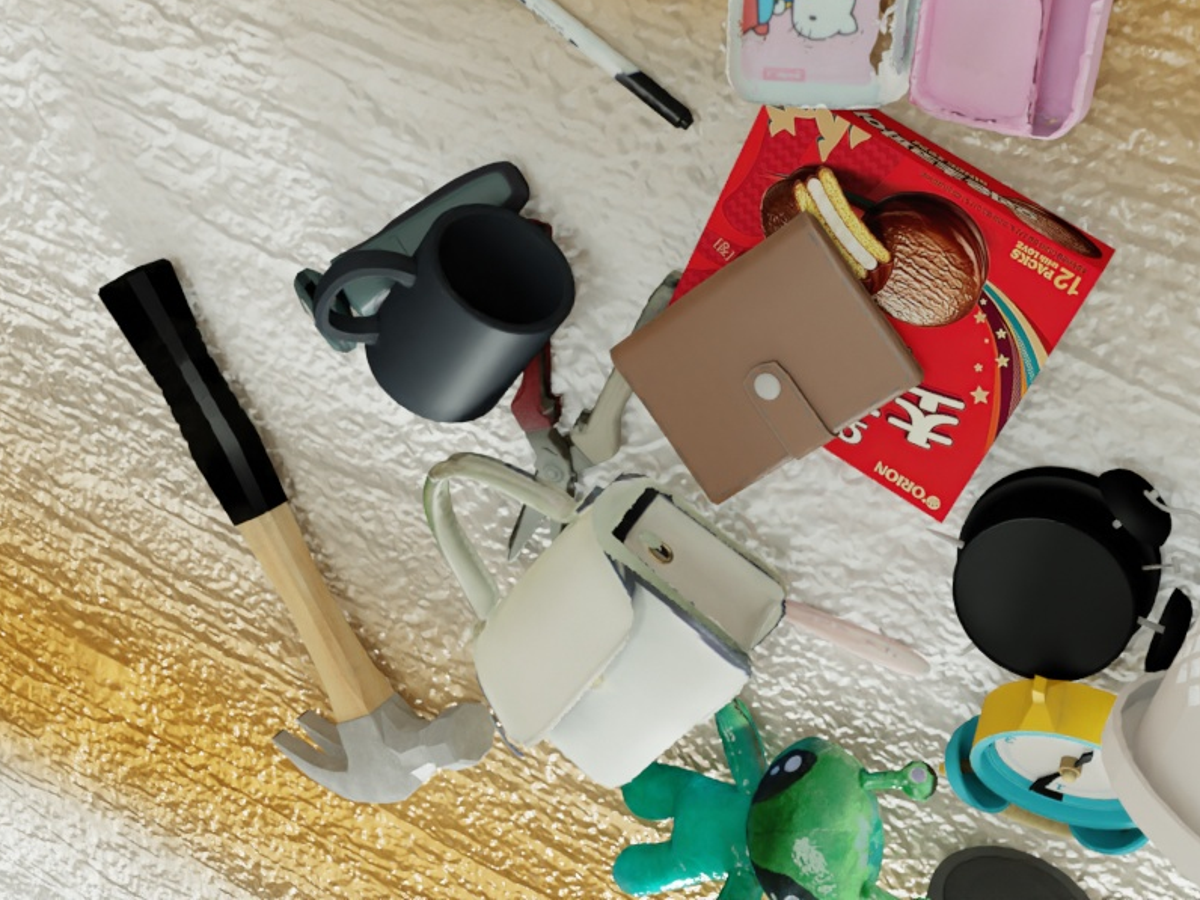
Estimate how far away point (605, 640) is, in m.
0.627
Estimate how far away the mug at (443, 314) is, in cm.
62.5
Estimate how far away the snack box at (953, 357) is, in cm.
59.3
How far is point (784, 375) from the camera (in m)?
0.588
